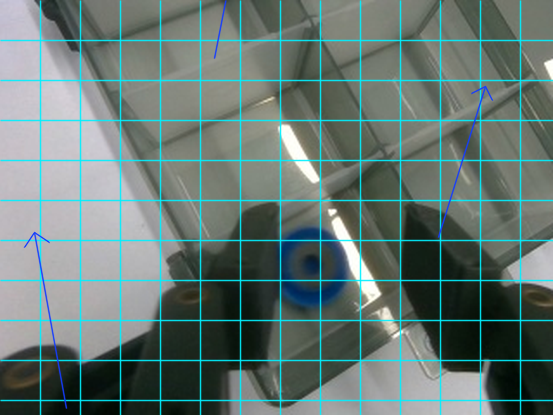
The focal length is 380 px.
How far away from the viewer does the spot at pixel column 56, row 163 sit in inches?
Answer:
That's 5.7 inches.
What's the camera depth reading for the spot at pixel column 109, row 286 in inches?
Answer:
Approximately 5.4 inches.
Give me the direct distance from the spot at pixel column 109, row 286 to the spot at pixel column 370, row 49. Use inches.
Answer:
Straight line: 5.4 inches.
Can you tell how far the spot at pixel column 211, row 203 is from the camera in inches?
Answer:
Depth: 5.7 inches.
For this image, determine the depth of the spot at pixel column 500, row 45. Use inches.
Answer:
Around 5.0 inches.
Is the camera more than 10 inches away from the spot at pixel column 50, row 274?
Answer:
no
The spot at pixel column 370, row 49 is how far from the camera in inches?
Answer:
6.1 inches from the camera.
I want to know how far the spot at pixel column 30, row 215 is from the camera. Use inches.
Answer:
5.5 inches, roughly.
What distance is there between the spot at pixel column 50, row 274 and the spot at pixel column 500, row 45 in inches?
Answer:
My estimate is 7.0 inches.
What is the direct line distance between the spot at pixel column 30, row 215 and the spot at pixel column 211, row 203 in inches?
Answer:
2.5 inches or so.
